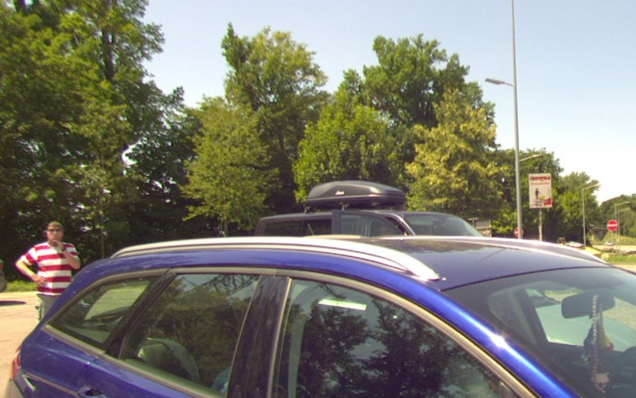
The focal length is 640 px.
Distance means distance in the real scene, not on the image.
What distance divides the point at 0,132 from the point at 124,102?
31.7 ft

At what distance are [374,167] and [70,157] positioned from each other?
15.2 meters

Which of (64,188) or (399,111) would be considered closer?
(64,188)

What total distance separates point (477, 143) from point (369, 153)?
11030 millimetres

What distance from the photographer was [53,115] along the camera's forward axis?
2925 centimetres

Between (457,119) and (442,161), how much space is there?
2.00 m

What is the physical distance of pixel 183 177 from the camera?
39785 mm

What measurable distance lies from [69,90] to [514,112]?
21.7 meters

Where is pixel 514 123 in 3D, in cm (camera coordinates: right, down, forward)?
(839, -315, 2634)

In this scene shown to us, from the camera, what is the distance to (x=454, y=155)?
2493 cm

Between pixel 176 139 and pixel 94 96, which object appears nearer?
pixel 94 96

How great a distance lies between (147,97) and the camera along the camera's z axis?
39.2 metres

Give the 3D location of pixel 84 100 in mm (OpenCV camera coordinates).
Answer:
(-10596, -4383, 32090)

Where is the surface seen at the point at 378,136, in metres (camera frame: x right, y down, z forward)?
(3.59, -3.46, 36.53)

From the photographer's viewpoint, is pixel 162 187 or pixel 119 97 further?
pixel 162 187

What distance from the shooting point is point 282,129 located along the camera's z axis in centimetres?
5171

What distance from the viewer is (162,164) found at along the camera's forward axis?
39.5 meters

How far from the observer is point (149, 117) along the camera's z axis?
47438 mm

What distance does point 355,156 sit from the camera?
39643 mm

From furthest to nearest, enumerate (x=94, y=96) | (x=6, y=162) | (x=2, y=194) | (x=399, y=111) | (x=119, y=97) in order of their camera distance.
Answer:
1. (x=399, y=111)
2. (x=119, y=97)
3. (x=94, y=96)
4. (x=2, y=194)
5. (x=6, y=162)

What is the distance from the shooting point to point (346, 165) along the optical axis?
3472 centimetres

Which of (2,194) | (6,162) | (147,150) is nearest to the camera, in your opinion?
(6,162)

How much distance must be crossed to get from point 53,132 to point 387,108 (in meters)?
48.7
